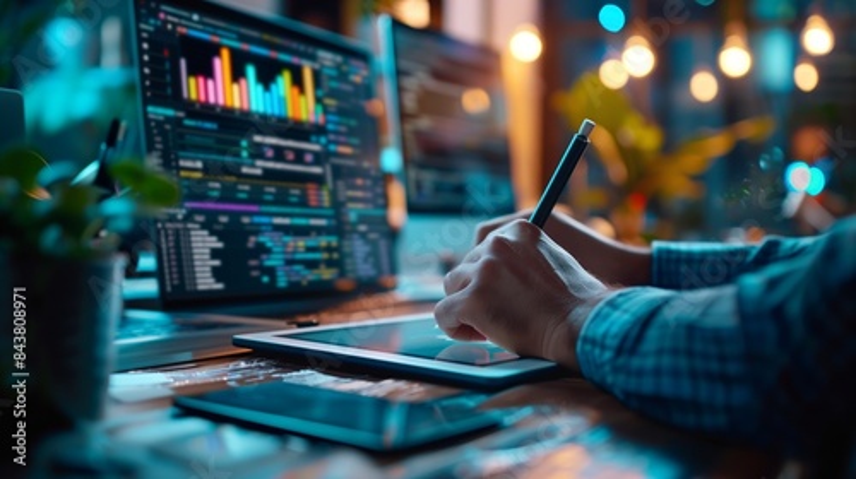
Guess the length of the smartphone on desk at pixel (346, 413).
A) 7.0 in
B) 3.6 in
A) 7.0 in

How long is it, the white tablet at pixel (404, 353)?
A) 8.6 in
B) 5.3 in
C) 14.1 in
A) 8.6 in

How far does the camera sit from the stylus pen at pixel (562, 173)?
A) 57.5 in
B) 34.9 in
B) 34.9 in

